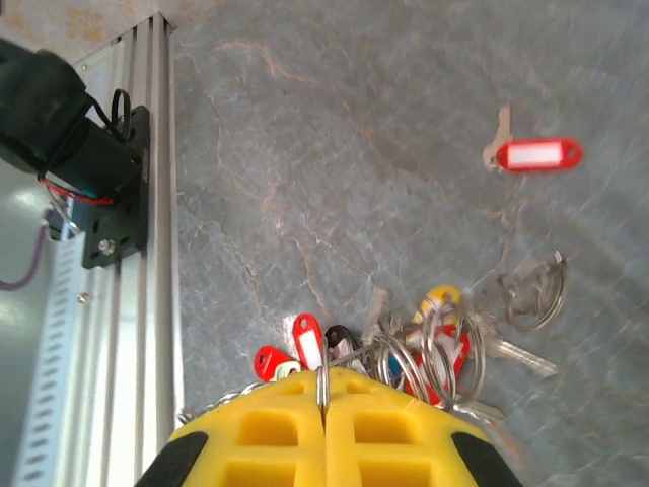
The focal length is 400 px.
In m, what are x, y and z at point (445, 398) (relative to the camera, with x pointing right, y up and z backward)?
(0.060, -0.080, -0.201)

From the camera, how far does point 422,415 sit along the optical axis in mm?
69

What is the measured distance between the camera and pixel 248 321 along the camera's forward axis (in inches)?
11.03

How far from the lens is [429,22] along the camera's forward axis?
0.34 metres

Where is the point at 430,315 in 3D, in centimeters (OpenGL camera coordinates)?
(5.8, -4.2, -22.5)

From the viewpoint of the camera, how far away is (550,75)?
274 millimetres

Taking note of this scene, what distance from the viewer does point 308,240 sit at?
0.29m

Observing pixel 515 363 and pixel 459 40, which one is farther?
pixel 459 40

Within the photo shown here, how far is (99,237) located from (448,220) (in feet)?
1.04

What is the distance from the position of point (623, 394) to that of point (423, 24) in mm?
314

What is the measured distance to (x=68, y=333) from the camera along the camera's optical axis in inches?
13.66

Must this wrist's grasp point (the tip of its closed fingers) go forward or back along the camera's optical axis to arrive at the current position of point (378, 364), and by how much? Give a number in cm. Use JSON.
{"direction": "forward", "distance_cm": 11.9}

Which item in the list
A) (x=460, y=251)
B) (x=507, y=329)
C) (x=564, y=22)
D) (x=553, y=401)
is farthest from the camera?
(x=564, y=22)

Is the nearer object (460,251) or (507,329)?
(507,329)

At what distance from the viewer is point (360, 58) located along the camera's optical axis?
14.15 inches

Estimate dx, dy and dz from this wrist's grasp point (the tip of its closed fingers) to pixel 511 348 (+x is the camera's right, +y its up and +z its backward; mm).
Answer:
(97, -22, -116)

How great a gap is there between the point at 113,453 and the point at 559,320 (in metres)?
0.30

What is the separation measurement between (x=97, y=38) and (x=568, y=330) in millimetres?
698

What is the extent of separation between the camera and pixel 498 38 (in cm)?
30.8

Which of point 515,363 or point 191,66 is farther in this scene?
point 191,66

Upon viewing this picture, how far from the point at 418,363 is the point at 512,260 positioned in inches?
3.22

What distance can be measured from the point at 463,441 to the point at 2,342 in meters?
0.47

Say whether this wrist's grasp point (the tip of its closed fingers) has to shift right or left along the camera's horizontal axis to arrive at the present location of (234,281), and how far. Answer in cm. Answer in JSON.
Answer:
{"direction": "left", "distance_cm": 7.2}

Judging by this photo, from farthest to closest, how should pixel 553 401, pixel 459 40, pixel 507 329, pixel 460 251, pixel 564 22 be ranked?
pixel 459 40
pixel 564 22
pixel 460 251
pixel 507 329
pixel 553 401

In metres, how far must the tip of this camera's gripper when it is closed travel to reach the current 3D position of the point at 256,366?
0.18

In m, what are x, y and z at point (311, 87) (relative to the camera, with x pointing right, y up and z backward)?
(-0.016, 0.142, -0.368)

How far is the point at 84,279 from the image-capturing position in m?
0.37
